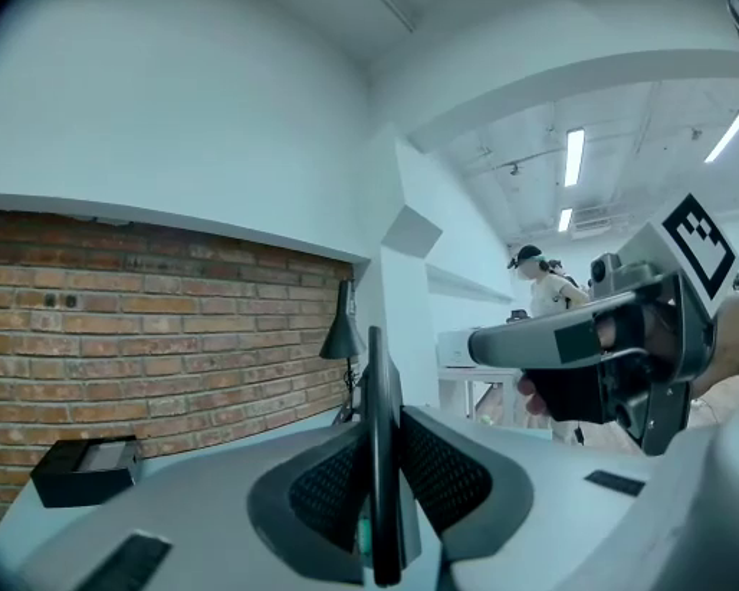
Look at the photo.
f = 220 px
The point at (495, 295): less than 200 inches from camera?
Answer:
yes
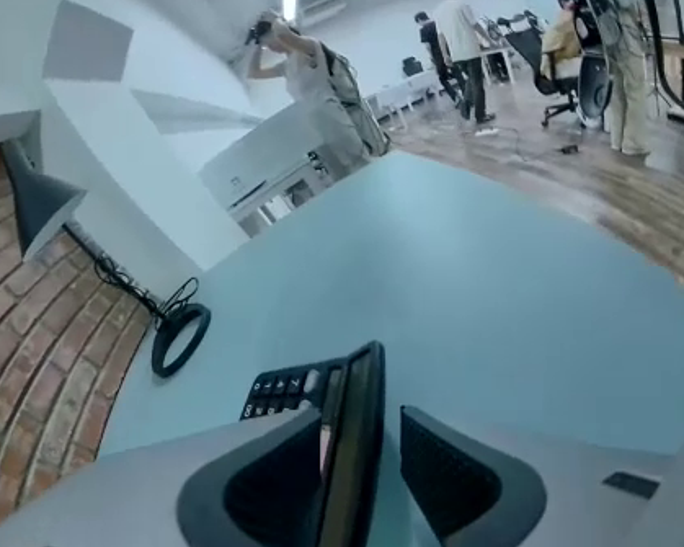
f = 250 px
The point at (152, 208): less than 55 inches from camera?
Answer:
yes
